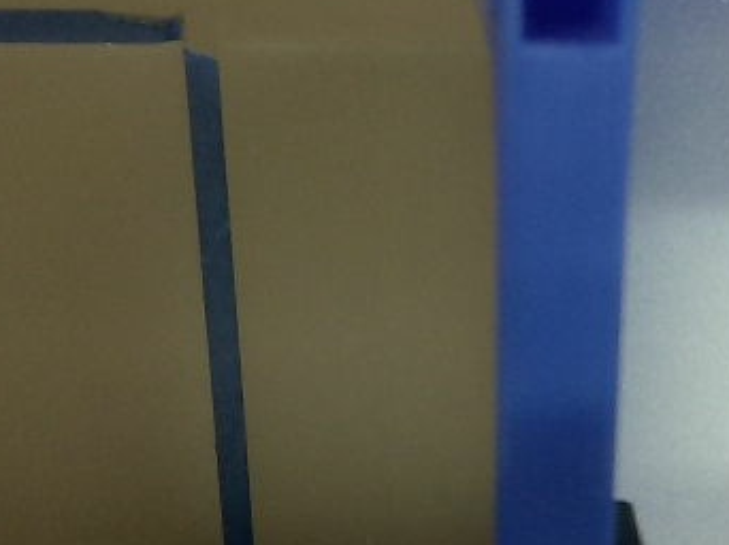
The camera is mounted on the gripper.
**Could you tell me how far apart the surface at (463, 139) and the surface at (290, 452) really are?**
12.0 cm

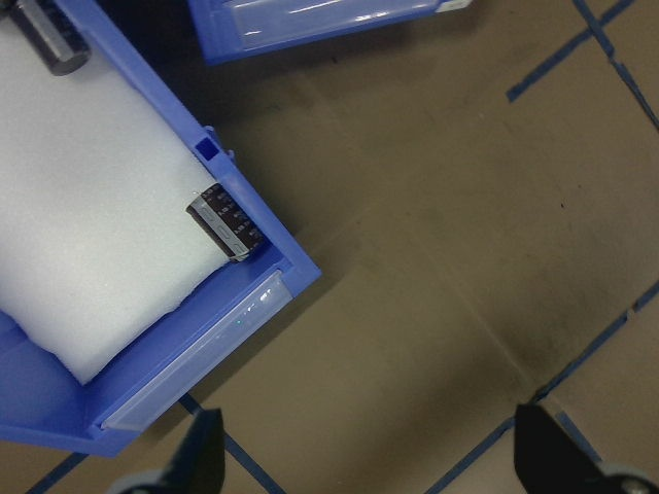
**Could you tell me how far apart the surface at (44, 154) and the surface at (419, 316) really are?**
31.2 cm

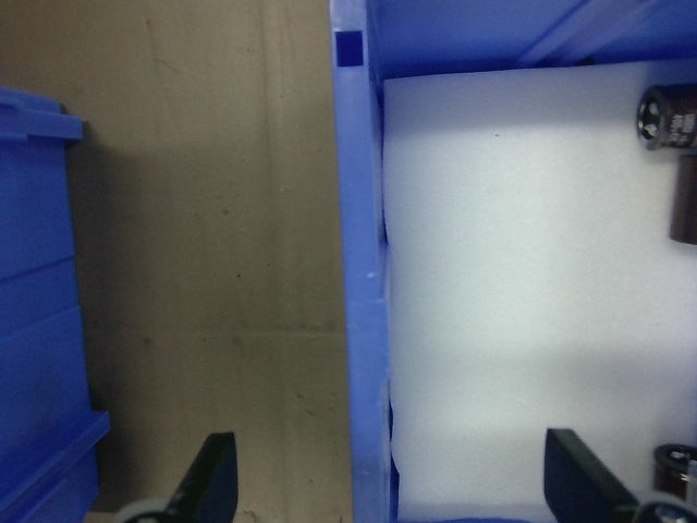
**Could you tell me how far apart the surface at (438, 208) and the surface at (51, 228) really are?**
22.7 cm

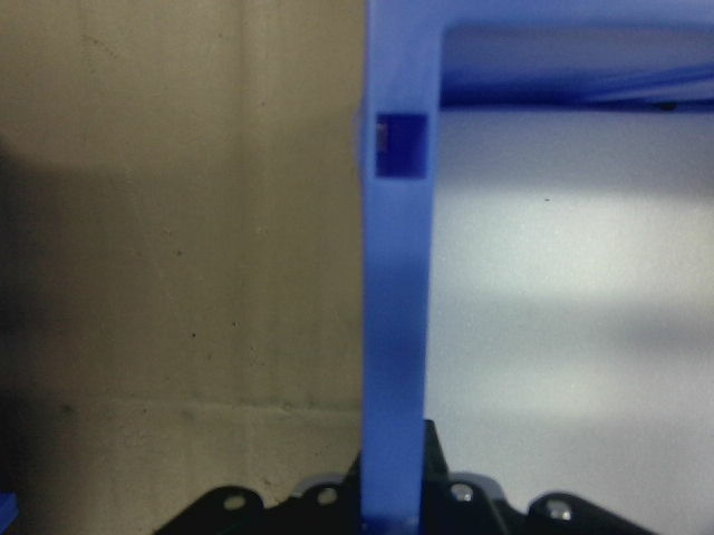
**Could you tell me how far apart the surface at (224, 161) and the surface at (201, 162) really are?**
1.0 cm

